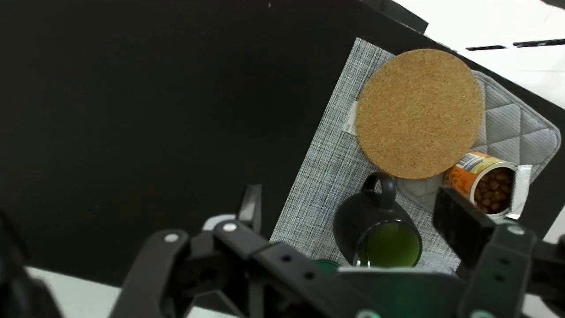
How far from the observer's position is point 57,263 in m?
0.458

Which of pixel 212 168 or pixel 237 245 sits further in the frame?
pixel 212 168

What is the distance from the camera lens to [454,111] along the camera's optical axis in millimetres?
450

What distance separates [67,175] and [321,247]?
371mm

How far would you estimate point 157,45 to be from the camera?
39.8cm

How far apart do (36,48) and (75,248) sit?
0.266 metres

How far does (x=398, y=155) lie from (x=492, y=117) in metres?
0.151

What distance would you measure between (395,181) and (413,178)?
25 millimetres

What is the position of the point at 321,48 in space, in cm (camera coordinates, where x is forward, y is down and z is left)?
(42.3, -14.6, -4.9)

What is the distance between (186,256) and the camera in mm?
105

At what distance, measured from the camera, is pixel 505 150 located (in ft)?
1.601

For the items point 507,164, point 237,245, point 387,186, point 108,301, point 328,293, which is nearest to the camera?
point 328,293

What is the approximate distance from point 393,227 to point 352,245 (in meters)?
0.055

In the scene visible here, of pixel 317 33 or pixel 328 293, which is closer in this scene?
pixel 328 293

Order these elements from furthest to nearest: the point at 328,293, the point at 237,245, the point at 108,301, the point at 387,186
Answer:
the point at 108,301, the point at 387,186, the point at 237,245, the point at 328,293

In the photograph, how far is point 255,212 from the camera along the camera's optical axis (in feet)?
0.429

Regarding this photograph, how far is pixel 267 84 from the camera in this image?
42.7 cm

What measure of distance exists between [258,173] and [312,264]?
0.374m

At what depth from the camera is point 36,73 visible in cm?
39.0

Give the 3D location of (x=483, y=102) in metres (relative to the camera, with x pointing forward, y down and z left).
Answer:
(0.455, -0.082, -0.280)

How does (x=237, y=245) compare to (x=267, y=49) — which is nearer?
(x=237, y=245)

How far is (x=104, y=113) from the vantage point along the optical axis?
1.351 feet

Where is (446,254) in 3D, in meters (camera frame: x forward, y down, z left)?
(0.535, 0.155, -0.269)
